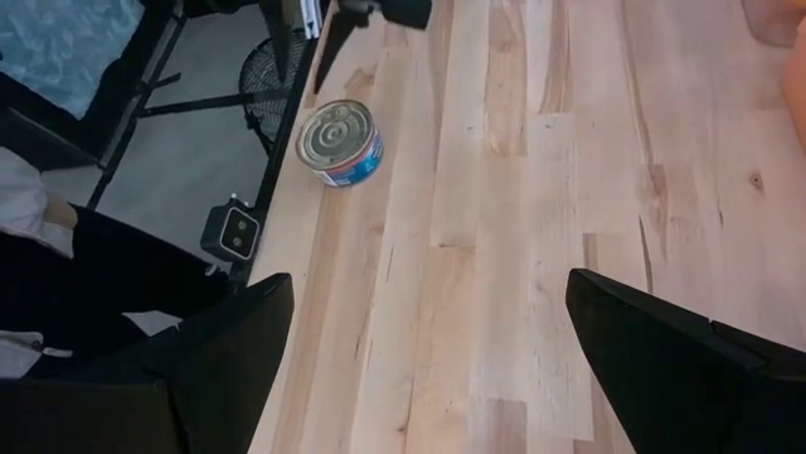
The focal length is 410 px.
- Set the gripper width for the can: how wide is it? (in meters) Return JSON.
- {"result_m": 0.082}
